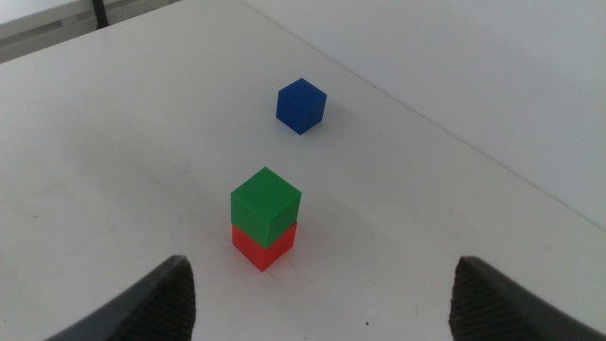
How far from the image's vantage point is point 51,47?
67.1cm

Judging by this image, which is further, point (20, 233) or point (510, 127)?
point (510, 127)

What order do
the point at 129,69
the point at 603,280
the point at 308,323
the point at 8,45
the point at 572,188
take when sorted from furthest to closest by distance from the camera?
the point at 8,45 > the point at 129,69 > the point at 572,188 > the point at 603,280 > the point at 308,323

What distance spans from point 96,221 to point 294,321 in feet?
0.828

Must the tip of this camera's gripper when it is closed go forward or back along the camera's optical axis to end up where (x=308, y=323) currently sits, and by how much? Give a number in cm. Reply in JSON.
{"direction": "forward", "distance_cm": 33.2}

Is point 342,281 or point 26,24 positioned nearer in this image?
point 342,281

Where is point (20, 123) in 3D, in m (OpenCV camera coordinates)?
(-0.375, -0.061, 0.570)

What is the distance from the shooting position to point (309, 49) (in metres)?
0.755

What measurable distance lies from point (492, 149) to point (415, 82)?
0.155 m

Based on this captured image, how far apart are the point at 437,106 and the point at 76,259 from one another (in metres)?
0.536

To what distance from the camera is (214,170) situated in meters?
0.558

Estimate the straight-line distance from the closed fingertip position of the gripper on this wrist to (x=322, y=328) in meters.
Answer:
0.358

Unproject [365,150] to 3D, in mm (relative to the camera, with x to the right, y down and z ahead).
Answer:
(89, -28, 619)

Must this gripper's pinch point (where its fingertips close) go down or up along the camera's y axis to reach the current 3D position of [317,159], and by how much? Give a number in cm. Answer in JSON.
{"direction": "up", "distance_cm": 4.5}

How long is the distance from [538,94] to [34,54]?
0.728 m

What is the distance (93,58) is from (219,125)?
24.0 centimetres

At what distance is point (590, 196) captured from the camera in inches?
22.92

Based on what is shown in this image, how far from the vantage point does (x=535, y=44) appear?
20.83 inches

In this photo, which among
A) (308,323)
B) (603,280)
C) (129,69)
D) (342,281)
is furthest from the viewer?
(129,69)

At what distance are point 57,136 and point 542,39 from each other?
62.3 cm

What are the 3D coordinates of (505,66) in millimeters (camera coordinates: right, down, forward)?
(267, -136, 569)

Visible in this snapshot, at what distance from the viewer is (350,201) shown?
559mm

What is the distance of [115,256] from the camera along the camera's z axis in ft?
1.539

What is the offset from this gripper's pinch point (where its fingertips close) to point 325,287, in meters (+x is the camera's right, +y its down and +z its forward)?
(0.018, 0.100, 0.361)

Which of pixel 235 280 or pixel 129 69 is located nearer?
pixel 235 280

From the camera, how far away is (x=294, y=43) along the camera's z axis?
2.502 ft

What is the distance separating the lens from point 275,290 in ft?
1.541
